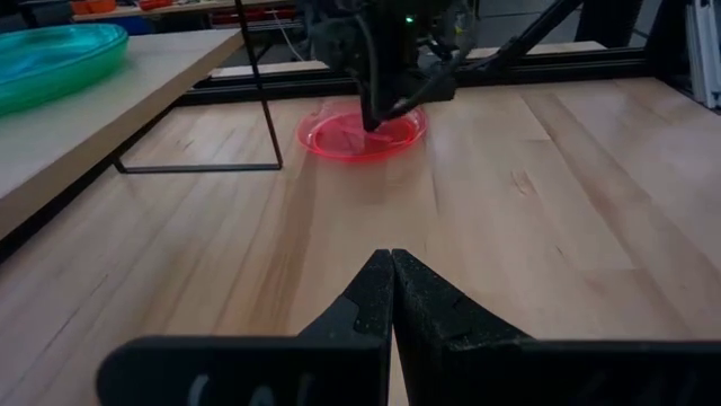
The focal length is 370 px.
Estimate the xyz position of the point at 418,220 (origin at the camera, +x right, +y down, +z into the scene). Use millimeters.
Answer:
(48, 11, 320)

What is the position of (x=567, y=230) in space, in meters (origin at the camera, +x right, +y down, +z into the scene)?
(0.166, 0.018, 0.294)

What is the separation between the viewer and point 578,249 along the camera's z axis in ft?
0.909

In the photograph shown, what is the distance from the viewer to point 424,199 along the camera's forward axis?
0.343m

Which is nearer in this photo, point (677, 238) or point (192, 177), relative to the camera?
point (677, 238)

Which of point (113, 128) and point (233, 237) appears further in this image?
point (233, 237)

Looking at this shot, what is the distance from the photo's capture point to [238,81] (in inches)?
23.83

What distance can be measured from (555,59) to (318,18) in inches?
15.67

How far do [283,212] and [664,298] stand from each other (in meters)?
0.300

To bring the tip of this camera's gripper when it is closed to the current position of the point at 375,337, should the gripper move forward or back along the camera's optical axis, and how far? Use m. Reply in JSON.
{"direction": "back", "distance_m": 0.051}

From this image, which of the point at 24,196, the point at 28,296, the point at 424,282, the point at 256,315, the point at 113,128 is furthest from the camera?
the point at 28,296

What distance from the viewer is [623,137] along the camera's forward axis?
15.78 inches

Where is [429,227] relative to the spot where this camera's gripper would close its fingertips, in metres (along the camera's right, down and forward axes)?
(0.047, -0.003, 0.203)

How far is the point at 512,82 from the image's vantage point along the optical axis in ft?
1.762

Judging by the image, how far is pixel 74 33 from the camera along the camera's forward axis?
271mm

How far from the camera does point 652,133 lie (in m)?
0.402

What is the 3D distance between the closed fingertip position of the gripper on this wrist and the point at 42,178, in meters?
0.149

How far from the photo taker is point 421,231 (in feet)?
1.010

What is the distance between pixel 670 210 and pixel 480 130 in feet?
0.665

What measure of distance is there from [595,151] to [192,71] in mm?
388

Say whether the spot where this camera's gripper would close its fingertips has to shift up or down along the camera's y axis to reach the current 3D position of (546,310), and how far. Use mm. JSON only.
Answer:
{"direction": "down", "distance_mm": 48}

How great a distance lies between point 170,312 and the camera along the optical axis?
0.864ft

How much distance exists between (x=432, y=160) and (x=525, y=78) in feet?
0.840

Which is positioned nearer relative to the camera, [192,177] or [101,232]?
[101,232]

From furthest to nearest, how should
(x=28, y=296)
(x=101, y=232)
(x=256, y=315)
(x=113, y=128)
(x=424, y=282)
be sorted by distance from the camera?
1. (x=101, y=232)
2. (x=28, y=296)
3. (x=256, y=315)
4. (x=113, y=128)
5. (x=424, y=282)

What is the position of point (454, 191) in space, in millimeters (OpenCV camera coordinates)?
(87, -16, 348)

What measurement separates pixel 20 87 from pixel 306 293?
210 mm
